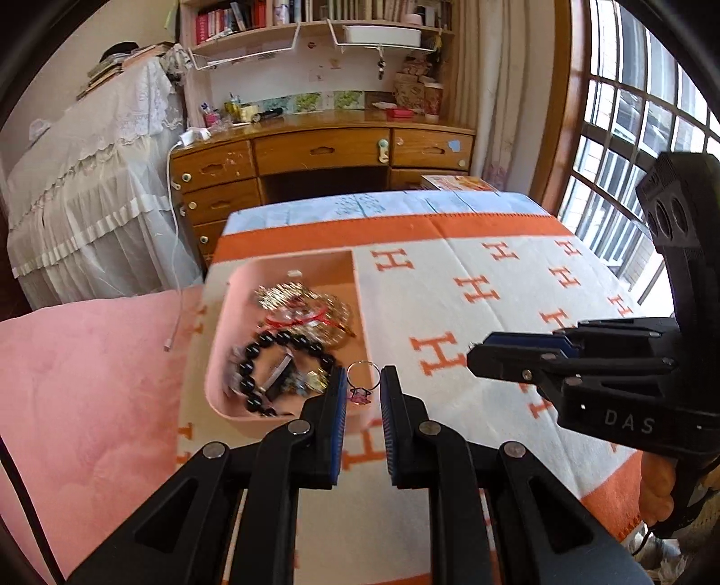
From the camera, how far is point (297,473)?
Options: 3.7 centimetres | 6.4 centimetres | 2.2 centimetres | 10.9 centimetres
6.4 centimetres
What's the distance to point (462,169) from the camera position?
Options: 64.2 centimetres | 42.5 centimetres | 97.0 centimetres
97.0 centimetres
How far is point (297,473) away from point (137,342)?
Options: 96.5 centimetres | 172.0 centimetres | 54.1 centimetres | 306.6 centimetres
54.1 centimetres
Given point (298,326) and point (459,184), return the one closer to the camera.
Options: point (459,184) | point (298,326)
point (298,326)
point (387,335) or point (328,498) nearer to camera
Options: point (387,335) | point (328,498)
point (328,498)
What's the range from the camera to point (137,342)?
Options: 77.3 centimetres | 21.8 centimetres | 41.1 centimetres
41.1 centimetres
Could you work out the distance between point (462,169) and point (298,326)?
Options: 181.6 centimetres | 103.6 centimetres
103.6 centimetres
